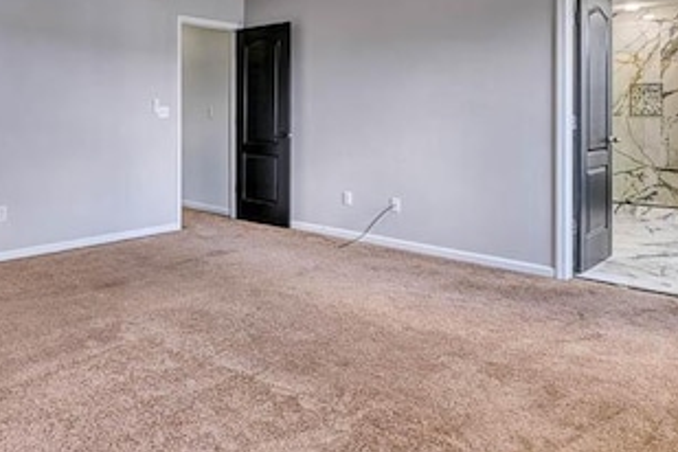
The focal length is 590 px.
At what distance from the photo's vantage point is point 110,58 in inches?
198

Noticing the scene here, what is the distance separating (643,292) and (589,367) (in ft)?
5.18

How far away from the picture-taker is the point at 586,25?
14.6ft

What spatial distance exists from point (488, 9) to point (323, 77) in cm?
175

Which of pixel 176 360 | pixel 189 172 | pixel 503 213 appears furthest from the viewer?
pixel 189 172

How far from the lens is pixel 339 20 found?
551cm

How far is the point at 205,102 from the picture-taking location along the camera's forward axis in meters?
6.95

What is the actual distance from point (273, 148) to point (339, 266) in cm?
197

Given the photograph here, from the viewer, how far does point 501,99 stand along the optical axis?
4667 millimetres

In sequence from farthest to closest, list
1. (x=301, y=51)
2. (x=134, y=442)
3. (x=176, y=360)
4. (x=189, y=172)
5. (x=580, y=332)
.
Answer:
(x=189, y=172) → (x=301, y=51) → (x=580, y=332) → (x=176, y=360) → (x=134, y=442)

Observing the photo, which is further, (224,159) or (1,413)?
(224,159)

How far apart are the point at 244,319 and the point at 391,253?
6.78ft

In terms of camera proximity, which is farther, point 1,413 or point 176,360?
point 176,360

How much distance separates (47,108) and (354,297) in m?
3.01

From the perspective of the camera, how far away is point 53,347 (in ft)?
9.62

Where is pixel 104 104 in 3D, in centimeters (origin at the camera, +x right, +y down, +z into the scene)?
(-217, -112, 507)

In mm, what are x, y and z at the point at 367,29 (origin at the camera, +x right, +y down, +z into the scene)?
(251, -1840, 5327)

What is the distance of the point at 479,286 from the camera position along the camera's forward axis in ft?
14.3

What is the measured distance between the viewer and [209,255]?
4.91 meters

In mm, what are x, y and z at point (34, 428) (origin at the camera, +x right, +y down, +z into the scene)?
(-1152, 749, 2215)

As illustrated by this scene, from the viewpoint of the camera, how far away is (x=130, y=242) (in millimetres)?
5290

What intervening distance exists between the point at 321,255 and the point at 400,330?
1.74m

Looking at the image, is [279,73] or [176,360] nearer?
[176,360]
